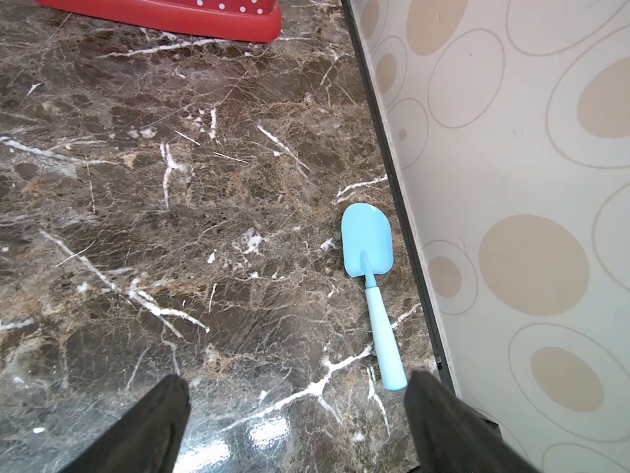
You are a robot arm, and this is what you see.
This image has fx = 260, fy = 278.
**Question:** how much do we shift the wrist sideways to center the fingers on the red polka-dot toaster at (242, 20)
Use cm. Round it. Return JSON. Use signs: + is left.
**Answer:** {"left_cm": 7}

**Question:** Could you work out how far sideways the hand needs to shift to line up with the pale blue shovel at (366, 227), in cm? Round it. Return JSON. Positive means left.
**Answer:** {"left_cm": -8}

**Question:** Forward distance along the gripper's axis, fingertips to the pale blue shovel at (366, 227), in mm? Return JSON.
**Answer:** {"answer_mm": 235}

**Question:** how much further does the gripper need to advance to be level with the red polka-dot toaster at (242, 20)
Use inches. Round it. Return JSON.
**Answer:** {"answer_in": 13}

